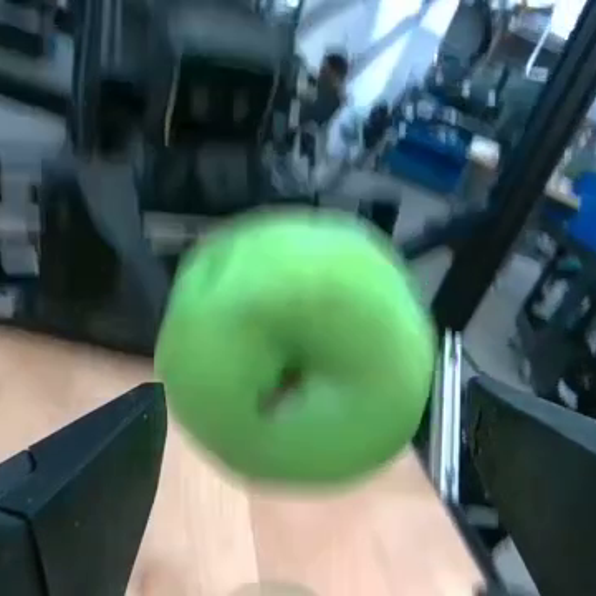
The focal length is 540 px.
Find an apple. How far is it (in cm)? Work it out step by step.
Location: (295, 356)
Opposite edges: (156, 347), (434, 347)
Apparent size = 434 - 156 = 278 px
Physical size: about 6.8 cm
Distance from the camera = focal length * physical size / apparent size = 540 * 6.8 / 278 = 13.2 cm
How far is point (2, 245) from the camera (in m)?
0.218
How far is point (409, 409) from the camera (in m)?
0.125
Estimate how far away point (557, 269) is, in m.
3.575
